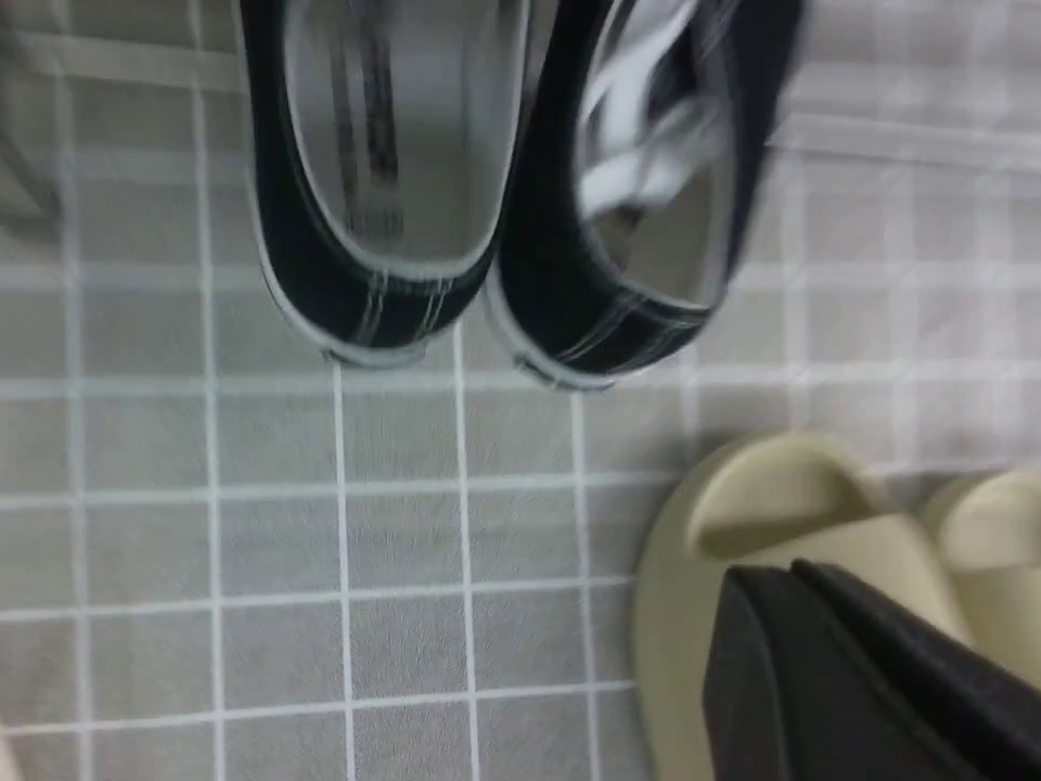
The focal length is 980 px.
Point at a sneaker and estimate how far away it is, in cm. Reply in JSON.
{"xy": [381, 77], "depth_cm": 27.4}
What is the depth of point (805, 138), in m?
0.421
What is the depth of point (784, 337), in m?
0.414
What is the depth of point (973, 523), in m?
0.396
